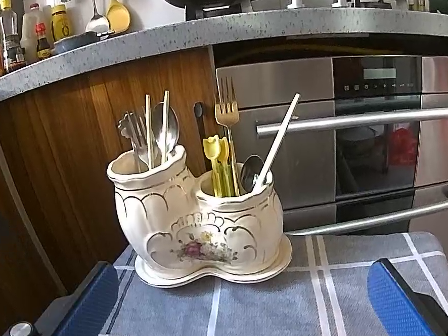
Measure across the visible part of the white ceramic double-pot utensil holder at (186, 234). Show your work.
Real size: about 16.8 cm
Edge pixels: (120, 225), (280, 205)
Size in the image = sqrt((280 - 120)^2 + (225 - 205)^2) = 161 px
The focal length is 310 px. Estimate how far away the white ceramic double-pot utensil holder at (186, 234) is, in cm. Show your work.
Distance from the camera = focal length * real size / size in the image = 310 * 16.8 / 161 = 32.3 cm
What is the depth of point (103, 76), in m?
0.481
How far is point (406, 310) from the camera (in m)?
0.078
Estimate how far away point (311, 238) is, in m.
0.403
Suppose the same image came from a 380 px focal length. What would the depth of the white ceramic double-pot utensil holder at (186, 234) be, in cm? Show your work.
Distance from the camera = focal length * real size / size in the image = 380 * 16.8 / 161 = 39.7 cm
